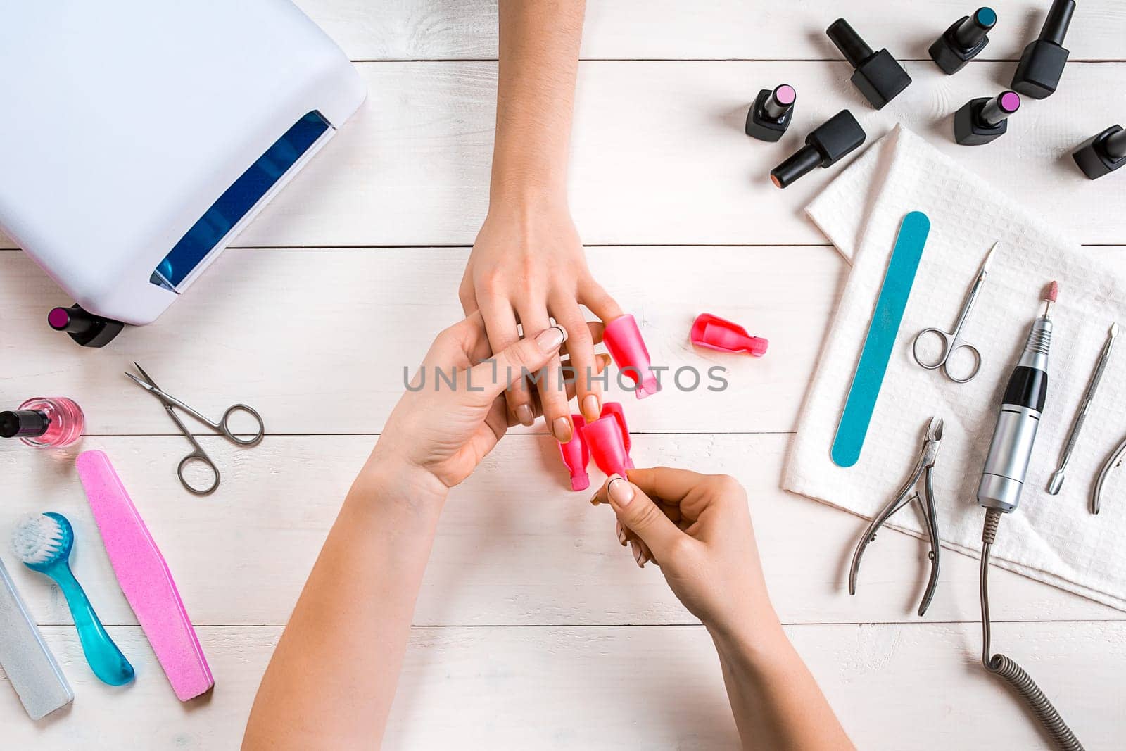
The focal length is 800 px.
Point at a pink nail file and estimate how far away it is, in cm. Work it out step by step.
Position in the image: (146, 578)
Opposite edges: (87, 452), (197, 695)
Apparent size = sqrt((197 - 87)**2 + (695 - 452)**2) = 267 px
True size ~ 17.6 cm
Depth = focal length * true size / apparent size = 800 * 17.6 / 267 = 52.7 cm
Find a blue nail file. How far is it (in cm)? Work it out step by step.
Position in the image: (880, 338)
Opposite edges: (842, 464), (920, 212)
Apparent size = sqrt((920 - 842)**2 + (464 - 212)**2) = 264 px
True size ~ 17.6 cm
Depth = focal length * true size / apparent size = 800 * 17.6 / 264 = 53.3 cm
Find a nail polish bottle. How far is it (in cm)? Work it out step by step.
Position in the image: (821, 148)
Opposite edges: (774, 182), (858, 123)
Apparent size = sqrt((858 - 774)**2 + (182 - 123)**2) = 103 px
True size ~ 6.8 cm
Depth = focal length * true size / apparent size = 800 * 6.8 / 103 = 52.8 cm
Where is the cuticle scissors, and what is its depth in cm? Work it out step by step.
Position in the image: (956, 333)
Opposite edges: (936, 369), (996, 242)
Apparent size = sqrt((996 - 936)**2 + (369 - 242)**2) = 140 px
True size ~ 9.3 cm
Depth = focal length * true size / apparent size = 800 * 9.3 / 140 = 53.1 cm
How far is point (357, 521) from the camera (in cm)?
45.5
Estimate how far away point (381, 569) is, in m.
0.451
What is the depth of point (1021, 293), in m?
0.534
